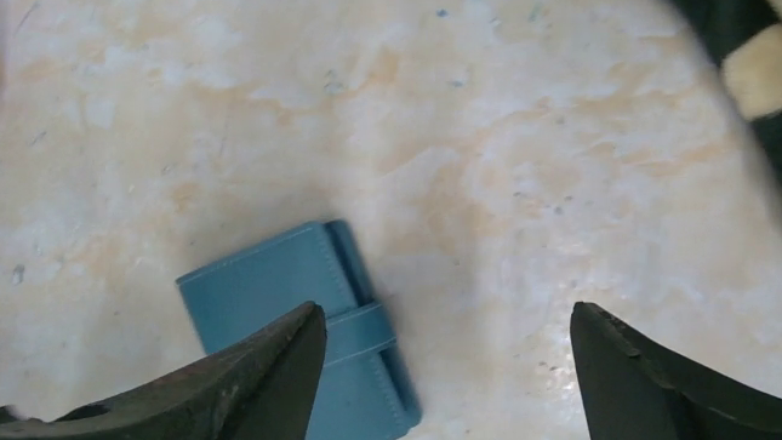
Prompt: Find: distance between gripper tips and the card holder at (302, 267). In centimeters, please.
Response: 10.5 centimetres.

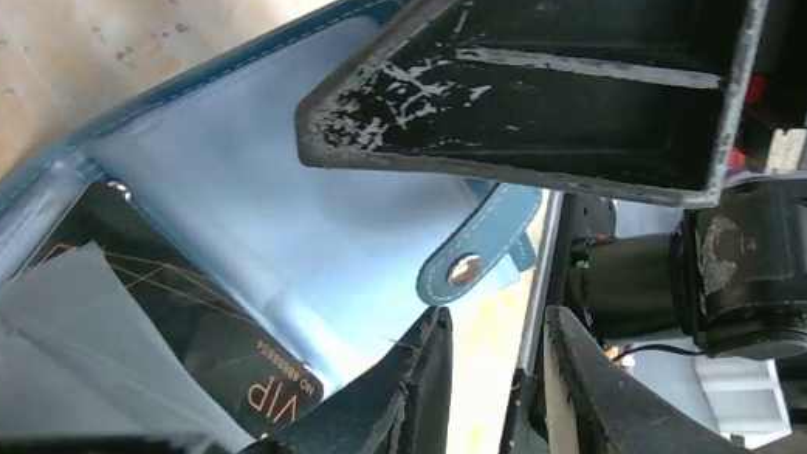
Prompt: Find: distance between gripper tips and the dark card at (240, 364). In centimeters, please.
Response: 7.2 centimetres.

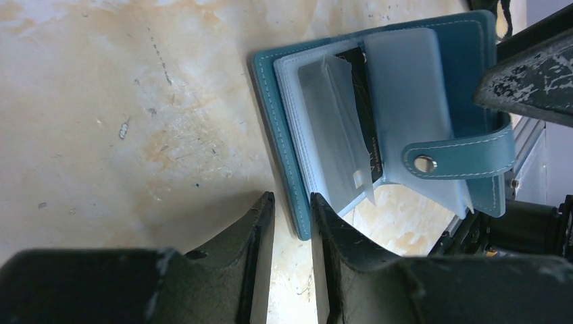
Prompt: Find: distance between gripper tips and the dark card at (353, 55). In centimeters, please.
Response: 8.9 centimetres.

